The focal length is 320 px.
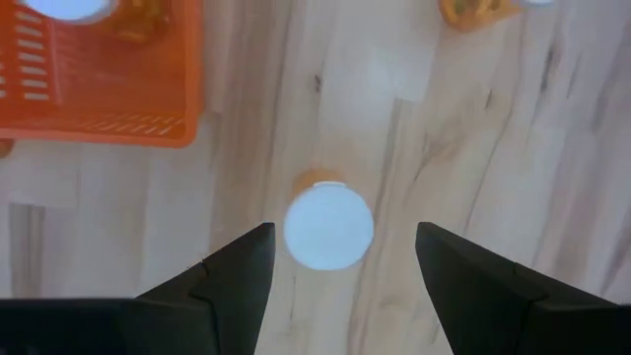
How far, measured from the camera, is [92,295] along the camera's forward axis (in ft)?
0.74

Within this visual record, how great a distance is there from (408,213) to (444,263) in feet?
0.48

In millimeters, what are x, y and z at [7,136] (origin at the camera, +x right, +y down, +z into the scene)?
(-144, -20, 147)

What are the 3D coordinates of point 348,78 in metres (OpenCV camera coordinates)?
(0.021, -0.066, 0.209)

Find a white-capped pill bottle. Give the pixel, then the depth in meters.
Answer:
(328, 229), 0.158 meters

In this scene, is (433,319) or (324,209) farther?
(433,319)

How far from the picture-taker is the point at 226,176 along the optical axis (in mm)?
216

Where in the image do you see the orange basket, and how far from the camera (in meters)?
(108, 108), 0.201 meters

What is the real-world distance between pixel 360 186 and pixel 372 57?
0.283ft

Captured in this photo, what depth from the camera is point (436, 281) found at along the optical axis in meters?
0.09

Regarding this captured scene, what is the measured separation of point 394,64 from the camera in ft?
0.69

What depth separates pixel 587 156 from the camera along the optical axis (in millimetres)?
231

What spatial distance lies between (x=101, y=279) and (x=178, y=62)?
16.1cm

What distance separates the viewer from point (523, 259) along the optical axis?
0.24 metres

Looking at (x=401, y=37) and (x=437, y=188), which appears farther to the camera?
(x=437, y=188)

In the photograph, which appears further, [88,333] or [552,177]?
[552,177]

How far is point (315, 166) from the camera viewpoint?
21.9 cm

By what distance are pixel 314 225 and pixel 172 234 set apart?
120 mm

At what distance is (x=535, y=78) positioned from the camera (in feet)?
0.71
